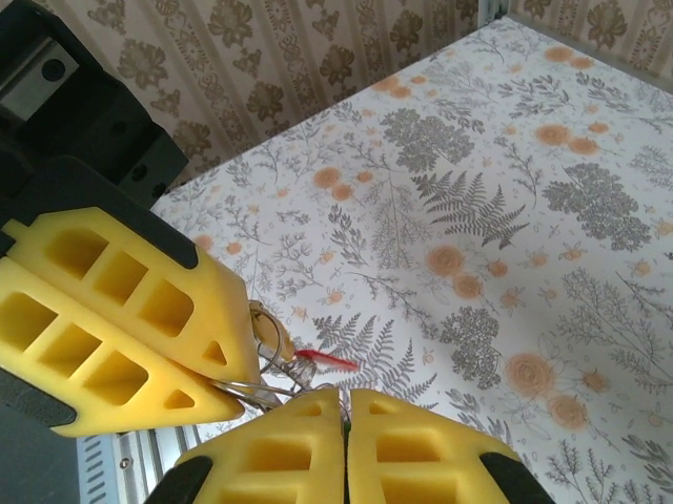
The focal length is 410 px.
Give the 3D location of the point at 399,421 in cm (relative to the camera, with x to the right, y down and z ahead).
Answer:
(1.1, 3.0, 7.3)

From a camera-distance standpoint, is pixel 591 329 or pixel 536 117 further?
pixel 536 117

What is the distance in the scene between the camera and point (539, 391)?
0.37 m

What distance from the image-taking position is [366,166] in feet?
1.91

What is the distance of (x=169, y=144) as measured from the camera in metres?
0.15

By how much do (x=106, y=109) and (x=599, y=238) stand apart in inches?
18.59

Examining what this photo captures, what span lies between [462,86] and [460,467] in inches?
26.20

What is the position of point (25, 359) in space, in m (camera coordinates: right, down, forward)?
(-0.068, 0.023, 0.087)

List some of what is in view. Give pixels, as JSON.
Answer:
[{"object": "red tag", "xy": [321, 360]}]

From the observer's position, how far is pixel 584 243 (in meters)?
0.44

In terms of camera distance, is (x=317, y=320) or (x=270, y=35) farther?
(x=270, y=35)

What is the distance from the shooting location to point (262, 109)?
711 millimetres

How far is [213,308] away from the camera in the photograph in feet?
0.33

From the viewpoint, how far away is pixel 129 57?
56.7 cm

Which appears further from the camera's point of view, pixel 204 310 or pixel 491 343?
pixel 491 343

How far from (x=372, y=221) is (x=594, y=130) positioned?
0.31 metres

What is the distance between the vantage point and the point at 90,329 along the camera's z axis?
0.09 m

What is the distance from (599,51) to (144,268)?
2.480 ft
